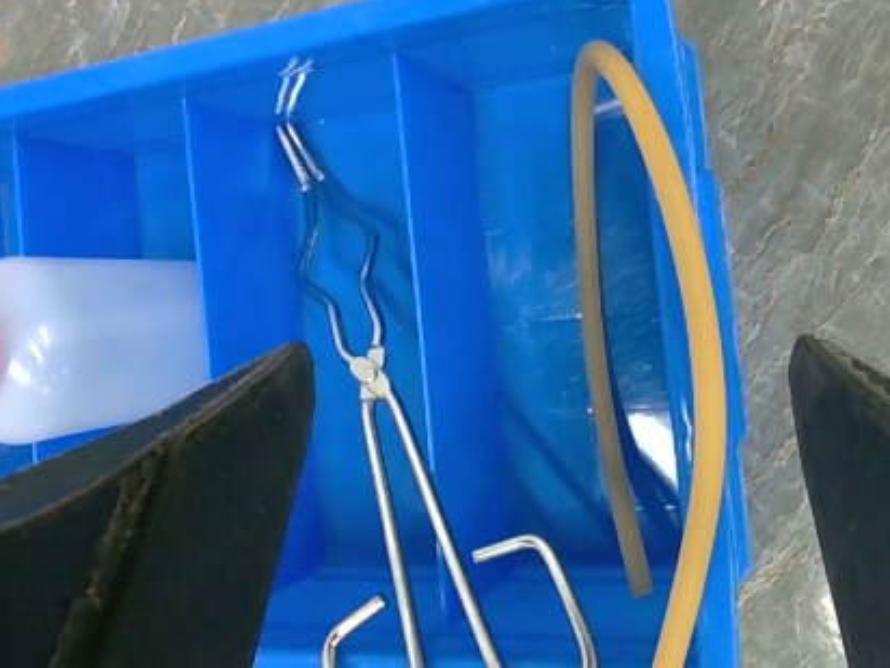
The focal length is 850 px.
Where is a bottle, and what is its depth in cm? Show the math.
Location: (46, 349)
Opposite edges: (33, 258), (33, 439)
Apparent size = 439 - 258 = 181 px
True size ≈ 5.6 cm
Depth = focal length * true size / apparent size = 850 * 5.6 / 181 = 26.3 cm
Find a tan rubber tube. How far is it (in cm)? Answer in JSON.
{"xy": [599, 59], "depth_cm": 22.6}
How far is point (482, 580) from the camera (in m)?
0.28
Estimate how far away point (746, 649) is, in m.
0.29
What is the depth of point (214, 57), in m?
0.26
